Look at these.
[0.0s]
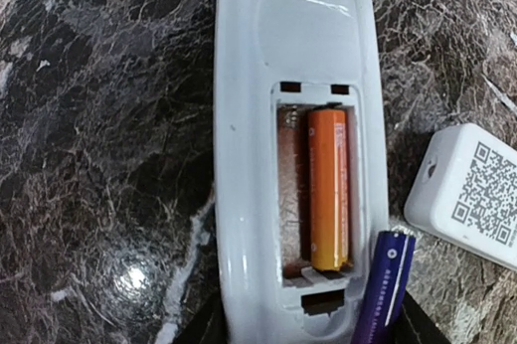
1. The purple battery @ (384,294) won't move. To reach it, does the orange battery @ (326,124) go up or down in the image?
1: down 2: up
1
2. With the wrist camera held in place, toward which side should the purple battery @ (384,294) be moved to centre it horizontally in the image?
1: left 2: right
1
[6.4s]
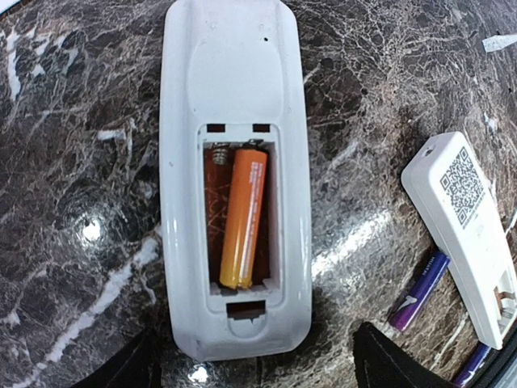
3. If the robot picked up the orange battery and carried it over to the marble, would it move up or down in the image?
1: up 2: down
1
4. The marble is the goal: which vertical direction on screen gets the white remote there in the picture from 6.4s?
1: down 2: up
2
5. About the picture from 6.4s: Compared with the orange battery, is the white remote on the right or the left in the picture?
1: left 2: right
2
